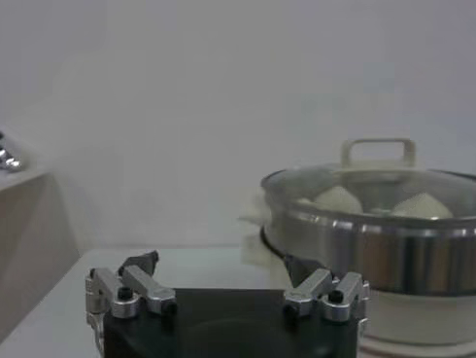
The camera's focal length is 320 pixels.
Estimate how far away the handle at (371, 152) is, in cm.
70.9
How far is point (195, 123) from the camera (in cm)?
72.0
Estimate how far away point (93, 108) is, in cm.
71.9
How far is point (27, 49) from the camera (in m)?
0.70
